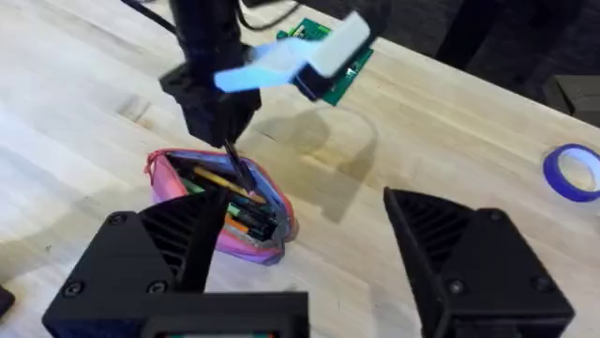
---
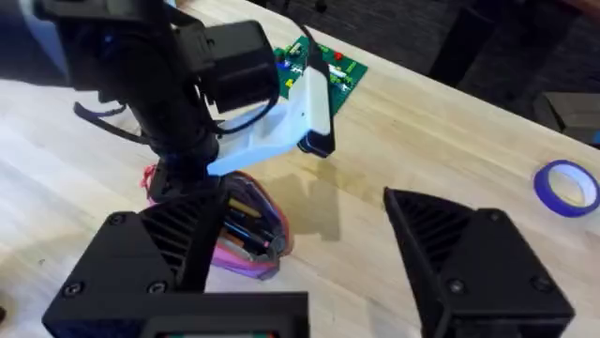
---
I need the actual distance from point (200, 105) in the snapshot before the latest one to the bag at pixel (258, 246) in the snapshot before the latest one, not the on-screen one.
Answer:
19.6 cm.
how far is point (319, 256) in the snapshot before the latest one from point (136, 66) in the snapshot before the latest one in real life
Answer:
47.7 cm.
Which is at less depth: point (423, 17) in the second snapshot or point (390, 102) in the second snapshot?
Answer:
Point (390, 102) in the second snapshot.
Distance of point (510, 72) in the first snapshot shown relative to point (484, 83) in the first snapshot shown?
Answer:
144.3 cm.
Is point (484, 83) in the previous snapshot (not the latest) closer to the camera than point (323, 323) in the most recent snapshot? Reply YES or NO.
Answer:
NO.
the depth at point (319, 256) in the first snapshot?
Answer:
49.8 cm.
